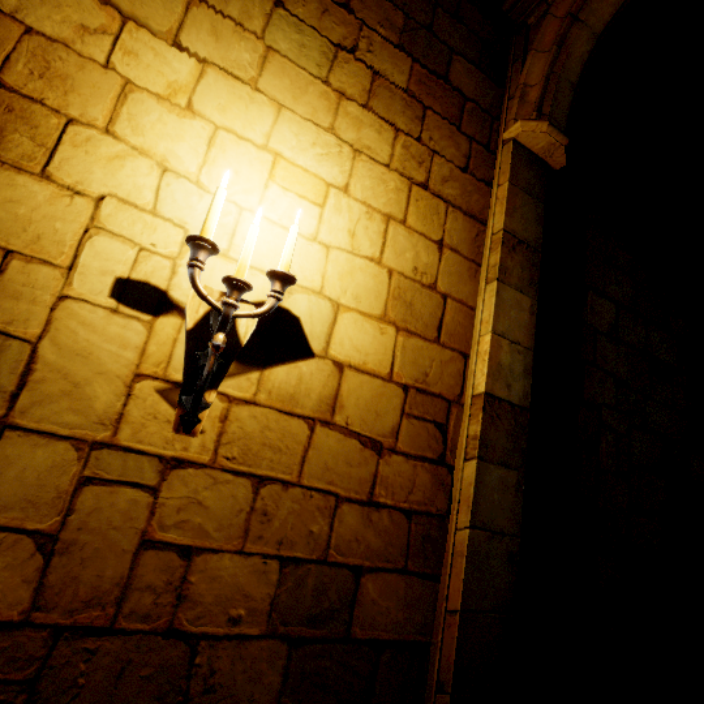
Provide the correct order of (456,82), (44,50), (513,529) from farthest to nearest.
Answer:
(456,82) → (513,529) → (44,50)

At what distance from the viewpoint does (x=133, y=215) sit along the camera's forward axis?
5.64 feet

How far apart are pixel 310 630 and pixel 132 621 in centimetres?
70

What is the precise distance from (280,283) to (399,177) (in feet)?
3.83

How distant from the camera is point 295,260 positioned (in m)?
2.03

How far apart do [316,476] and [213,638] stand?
0.72 meters

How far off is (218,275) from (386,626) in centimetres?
177

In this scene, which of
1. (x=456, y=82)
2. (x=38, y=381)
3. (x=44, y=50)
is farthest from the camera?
(x=456, y=82)

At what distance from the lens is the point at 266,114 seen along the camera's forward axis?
2.13 meters

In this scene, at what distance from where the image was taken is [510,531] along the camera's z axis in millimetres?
2209

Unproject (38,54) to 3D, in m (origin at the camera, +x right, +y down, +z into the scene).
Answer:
(-1.25, -1.18, 1.67)

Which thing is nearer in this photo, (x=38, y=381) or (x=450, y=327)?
(x=38, y=381)

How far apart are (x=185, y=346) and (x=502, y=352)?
67.9 inches

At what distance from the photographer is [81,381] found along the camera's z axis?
1.51 metres

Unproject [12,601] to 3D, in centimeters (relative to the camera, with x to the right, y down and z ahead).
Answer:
(-110, 81, 131)

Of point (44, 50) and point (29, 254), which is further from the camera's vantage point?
point (44, 50)

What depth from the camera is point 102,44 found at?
1.80m

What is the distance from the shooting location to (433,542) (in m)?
2.08

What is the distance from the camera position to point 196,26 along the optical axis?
6.64 feet

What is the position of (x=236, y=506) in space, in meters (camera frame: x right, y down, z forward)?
(-0.47, 0.64, 1.68)

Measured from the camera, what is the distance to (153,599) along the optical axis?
149cm

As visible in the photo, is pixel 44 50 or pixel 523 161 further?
pixel 523 161

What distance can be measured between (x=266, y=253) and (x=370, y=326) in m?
0.63
